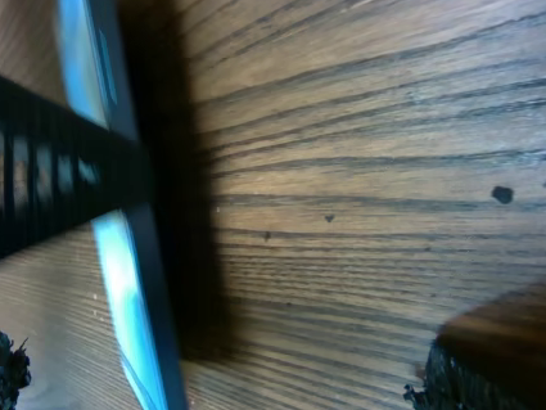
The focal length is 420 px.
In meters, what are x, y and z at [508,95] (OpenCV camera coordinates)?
(0.044, -0.020, 0.083)

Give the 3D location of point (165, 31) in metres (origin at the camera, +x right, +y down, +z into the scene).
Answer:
(-0.036, -0.057, 0.134)

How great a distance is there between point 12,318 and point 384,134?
335 millimetres

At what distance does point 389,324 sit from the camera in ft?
0.356

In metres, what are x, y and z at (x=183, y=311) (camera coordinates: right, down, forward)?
(-0.036, 0.042, 0.163)

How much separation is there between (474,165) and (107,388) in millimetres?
222

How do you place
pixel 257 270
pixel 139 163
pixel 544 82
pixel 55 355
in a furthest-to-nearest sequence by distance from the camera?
pixel 55 355, pixel 257 270, pixel 139 163, pixel 544 82

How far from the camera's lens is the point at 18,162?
3.29 inches

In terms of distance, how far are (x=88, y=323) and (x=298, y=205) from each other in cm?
16.6

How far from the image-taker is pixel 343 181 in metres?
0.107

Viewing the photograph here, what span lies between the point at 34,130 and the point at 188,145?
58 millimetres

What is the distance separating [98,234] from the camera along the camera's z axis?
0.182 meters

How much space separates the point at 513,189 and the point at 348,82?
4.1cm

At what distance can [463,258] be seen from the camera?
9.4 cm

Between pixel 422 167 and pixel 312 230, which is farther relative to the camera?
pixel 312 230

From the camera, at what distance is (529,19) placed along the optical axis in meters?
0.078

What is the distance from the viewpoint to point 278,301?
13.0 centimetres

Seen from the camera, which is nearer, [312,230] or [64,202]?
[64,202]

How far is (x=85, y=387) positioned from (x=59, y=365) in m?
0.035

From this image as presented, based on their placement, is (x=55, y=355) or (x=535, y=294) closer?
(x=535, y=294)

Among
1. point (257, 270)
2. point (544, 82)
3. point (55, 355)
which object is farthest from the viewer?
point (55, 355)

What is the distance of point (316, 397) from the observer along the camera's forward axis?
0.424 feet

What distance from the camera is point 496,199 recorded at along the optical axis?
0.088 meters
